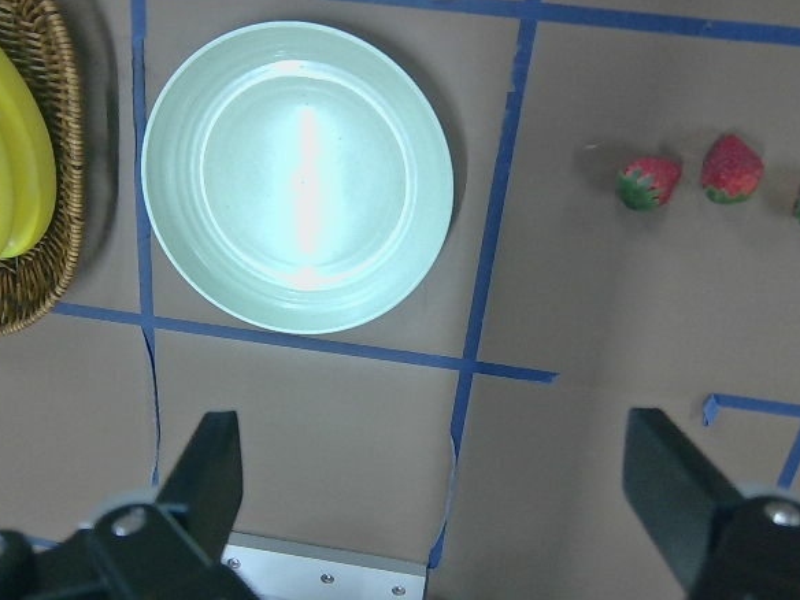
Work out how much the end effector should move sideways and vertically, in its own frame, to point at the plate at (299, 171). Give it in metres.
0.072 metres left, 0.047 metres up

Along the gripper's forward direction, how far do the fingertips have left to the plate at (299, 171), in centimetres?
26.8 centimetres

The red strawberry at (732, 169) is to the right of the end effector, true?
yes

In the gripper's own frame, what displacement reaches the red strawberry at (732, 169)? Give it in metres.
0.180 metres right, 0.052 metres up, 0.222 metres forward

